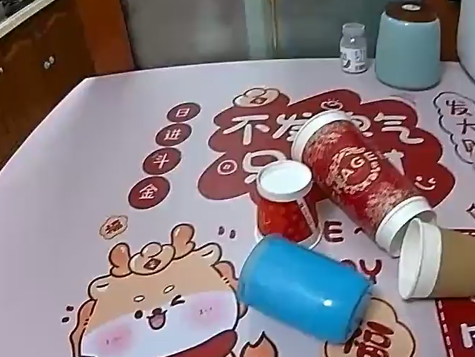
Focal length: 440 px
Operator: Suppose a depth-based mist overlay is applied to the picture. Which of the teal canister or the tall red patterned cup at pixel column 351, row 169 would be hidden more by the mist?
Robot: the teal canister
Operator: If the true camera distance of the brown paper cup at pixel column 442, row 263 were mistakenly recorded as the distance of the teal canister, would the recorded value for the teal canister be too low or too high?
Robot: too low
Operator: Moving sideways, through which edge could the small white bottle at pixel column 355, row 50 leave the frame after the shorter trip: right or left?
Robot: right
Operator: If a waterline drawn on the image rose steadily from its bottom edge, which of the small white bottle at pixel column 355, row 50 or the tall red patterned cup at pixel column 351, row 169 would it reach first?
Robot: the tall red patterned cup
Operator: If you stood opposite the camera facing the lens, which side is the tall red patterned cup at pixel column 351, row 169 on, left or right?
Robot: left
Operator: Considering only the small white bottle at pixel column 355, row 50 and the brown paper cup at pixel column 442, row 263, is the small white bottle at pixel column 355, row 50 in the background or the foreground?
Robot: the background
